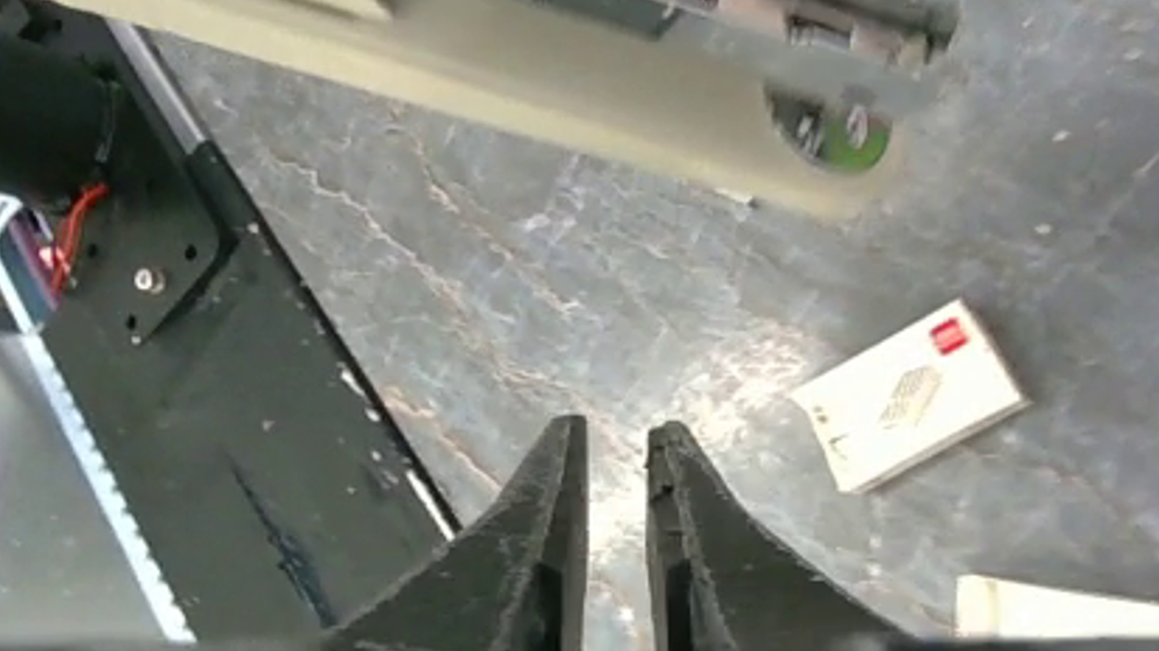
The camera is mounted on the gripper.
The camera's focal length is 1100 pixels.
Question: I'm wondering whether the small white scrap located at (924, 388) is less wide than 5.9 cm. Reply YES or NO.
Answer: YES

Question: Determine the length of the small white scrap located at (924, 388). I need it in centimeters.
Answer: about 5.1 cm

